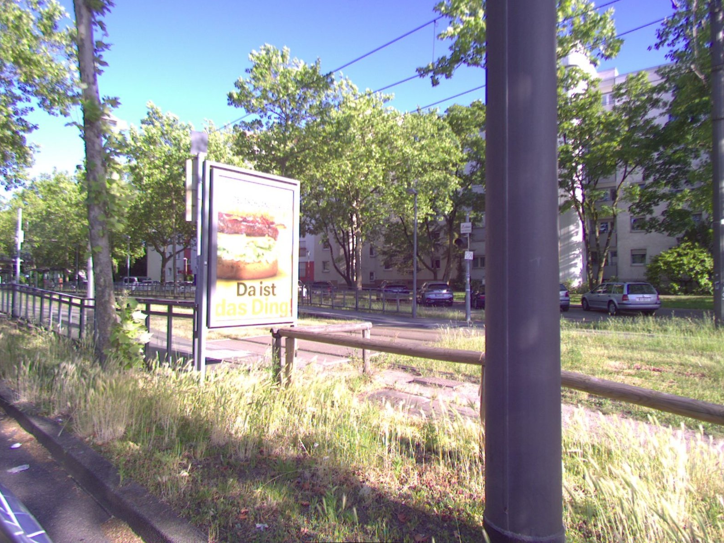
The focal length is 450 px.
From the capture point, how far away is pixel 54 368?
664 centimetres

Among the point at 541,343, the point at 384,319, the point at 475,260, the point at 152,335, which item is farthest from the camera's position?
the point at 475,260

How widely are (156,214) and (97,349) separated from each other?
29.7 meters

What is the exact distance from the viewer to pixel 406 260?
44.4m

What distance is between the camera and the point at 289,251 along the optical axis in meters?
6.23

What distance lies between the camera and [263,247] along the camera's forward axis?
5.90 metres

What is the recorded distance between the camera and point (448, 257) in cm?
4393

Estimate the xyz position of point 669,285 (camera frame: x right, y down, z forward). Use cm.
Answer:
(2483, 110, 3680)

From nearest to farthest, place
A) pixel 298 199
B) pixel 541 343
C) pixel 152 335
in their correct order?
pixel 152 335 → pixel 298 199 → pixel 541 343

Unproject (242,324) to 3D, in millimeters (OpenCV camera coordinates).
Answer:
(-1491, 639, 5616)

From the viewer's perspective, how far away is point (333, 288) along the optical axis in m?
19.3

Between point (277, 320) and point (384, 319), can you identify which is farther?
point (384, 319)

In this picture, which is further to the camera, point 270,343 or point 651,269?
point 651,269

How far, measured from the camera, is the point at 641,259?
38.2 metres

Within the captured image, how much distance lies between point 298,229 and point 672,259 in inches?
1382

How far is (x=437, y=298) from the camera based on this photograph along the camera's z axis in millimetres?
25912

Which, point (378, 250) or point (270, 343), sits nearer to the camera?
point (270, 343)

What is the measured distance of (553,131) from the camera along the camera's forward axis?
6.16 ft

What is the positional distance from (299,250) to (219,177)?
1557mm

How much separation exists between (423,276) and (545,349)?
4196cm

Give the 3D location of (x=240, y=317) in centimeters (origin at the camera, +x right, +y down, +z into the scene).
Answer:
(-152, 56, 562)

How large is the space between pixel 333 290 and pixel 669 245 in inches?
1241

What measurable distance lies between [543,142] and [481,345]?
7.28 metres
